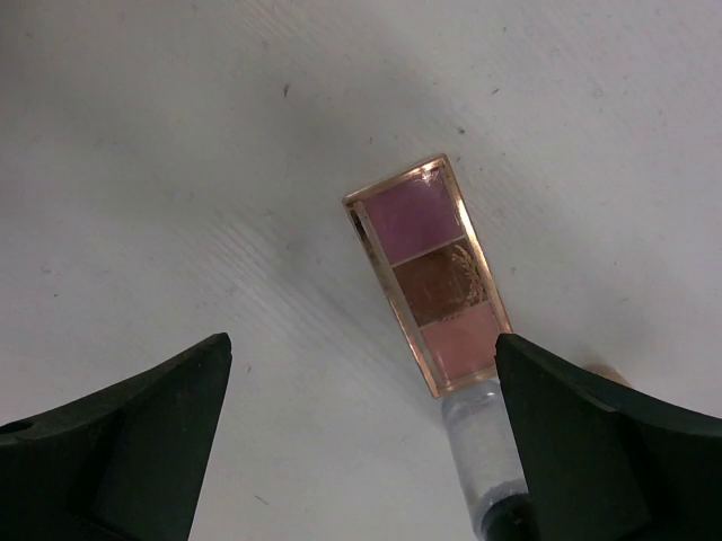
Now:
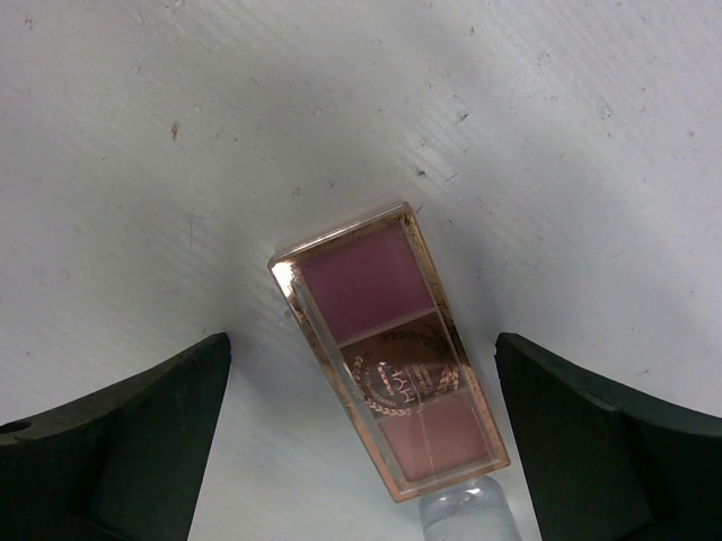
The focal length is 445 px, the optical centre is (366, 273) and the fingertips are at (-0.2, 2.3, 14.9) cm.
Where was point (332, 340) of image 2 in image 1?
[386, 261]
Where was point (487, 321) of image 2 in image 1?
[504, 250]
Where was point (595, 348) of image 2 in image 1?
[584, 277]
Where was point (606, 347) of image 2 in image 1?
[593, 278]
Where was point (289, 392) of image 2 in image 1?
[351, 302]
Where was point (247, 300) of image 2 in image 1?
[323, 225]
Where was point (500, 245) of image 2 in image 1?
[516, 190]
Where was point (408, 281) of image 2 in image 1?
[445, 215]
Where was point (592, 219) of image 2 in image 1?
[585, 173]
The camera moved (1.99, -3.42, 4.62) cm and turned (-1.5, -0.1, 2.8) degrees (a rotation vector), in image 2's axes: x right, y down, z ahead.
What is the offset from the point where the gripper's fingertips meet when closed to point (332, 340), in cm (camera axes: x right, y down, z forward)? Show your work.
In image 1: (386, 261)
Lens distortion: small
Without the rotation = (386, 261) rotated by (1.5, 0.1, -2.8) degrees = (386, 248)
Disparity in y = 248 - 340 = -92 px
Pixels from centre = 248 - 273 = -25 px
Depth = (focal length * move down - pixels from centre * move ahead) / disparity = (445 * (-3.42) - (-25) * 4.62) / (-92) = (-1521.9 - (-115.5)) / (-92) = -1406.4 / (-92) = 15.3 cm
Right of the camera = (x - centre x) * depth / focal length = (332 - 366) * 15.3 / 445 = -1.2 cm
Down from the camera = (y - centre y) * depth / focal length = (340 - 273) * 15.3 / 445 = 2.3 cm
Offset = (right, down, depth) - fingertips = (-1.2, 2.3, 15.3) - (-0.2, 2.3, 14.9) = (-1.0, 0.0, 0.4) cm
Between the fingers? yes
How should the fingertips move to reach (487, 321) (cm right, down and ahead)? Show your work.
In image 1: (504, 250)
Lens distortion: small
Without the rotation = (504, 250) rotated by (1.5, 0.1, -2.8) degrees = (504, 232)
Disparity in y = 232 - 321 = -89 px
Pixels from centre = 232 - 273 = -41 px
Depth = (focal length * move down - pixels from centre * move ahead) / disparity = (445 * (-3.42) - (-41) * 4.62) / (-89) = (-1521.9 - (-189.42)) / (-89) = -1332.48 / (-89) = 15.0 cm
Right of the camera = (x - centre x) * depth / focal length = (487 - 366) * 15.0 / 445 = 4.1 cm
Down from the camera = (y - centre y) * depth / focal length = (321 - 273) * 15.0 / 445 = 1.6 cm
Offset = (right, down, depth) - fingertips = (4.1, 1.6, 15.0) - (-0.2, 2.3, 14.9) = (4.3, -0.7, 0.1) cm
Between the fingers? maybe
